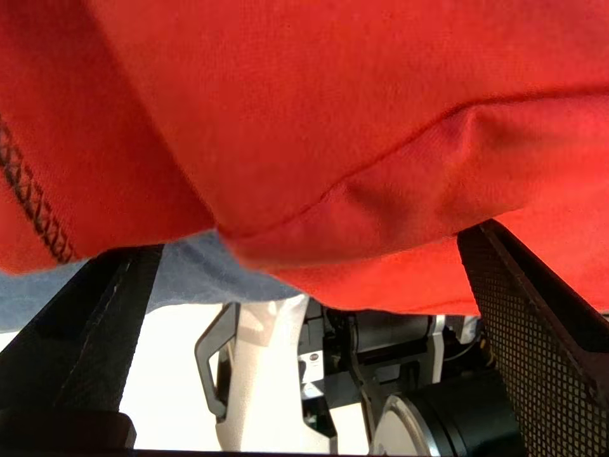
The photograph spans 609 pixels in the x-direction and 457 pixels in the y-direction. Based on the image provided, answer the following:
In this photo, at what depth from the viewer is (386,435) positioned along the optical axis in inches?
17.22

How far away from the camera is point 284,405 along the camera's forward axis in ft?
1.979

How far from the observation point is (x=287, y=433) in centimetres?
62.8

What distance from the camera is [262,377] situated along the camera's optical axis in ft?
1.861

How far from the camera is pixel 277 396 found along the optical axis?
0.591 meters

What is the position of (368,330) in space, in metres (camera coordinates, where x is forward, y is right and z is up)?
(0.620, 0.093, -0.152)

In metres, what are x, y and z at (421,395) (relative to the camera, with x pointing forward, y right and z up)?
(0.410, 0.114, -0.164)

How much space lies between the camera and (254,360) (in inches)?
21.96

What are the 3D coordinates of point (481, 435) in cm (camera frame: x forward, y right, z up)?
(38.7, 16.3, -19.1)

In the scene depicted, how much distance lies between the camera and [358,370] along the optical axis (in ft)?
2.162

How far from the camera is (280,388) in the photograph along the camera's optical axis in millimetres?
586

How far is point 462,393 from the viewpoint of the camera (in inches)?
16.15
